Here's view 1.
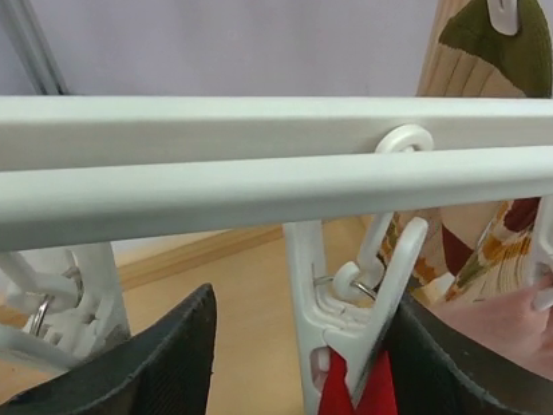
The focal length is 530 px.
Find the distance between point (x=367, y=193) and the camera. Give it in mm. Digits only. 90
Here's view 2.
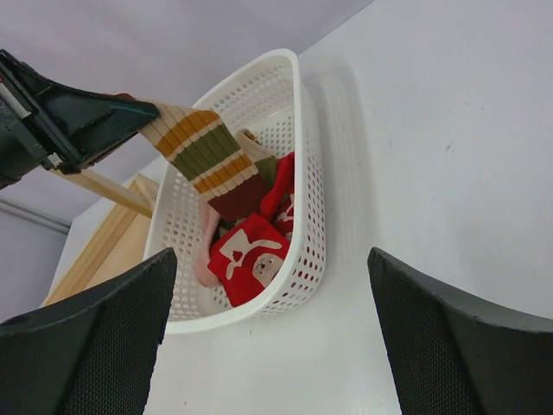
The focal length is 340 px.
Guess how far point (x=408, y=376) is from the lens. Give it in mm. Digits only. 104
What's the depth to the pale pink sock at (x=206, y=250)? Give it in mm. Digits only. 406
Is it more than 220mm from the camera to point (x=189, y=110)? yes
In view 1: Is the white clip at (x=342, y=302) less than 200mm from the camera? yes
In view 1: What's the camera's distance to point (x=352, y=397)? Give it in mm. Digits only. 129
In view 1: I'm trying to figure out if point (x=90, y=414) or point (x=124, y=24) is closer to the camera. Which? point (x=90, y=414)
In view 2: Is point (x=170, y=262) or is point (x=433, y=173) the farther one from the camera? point (x=433, y=173)
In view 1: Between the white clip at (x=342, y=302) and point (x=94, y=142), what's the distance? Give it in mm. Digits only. 73
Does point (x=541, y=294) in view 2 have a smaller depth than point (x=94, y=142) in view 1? no
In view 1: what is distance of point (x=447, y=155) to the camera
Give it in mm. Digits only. 97
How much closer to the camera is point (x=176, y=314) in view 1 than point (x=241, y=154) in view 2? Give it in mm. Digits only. 233
